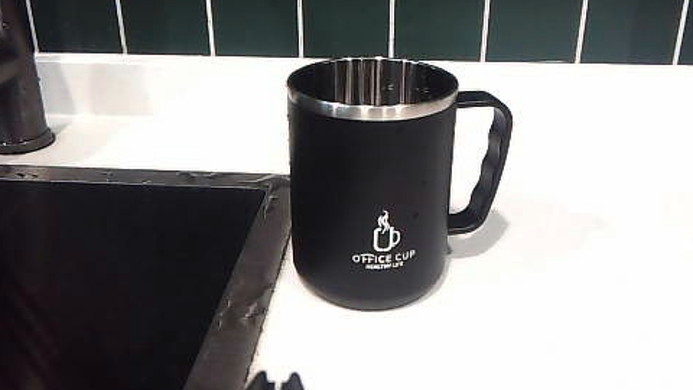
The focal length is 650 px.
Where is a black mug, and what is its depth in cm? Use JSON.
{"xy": [371, 120], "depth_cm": 28.7}
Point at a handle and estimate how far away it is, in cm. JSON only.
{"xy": [464, 221], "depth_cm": 35.7}
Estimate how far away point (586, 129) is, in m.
0.554
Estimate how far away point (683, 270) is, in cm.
36.3
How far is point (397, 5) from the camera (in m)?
0.539
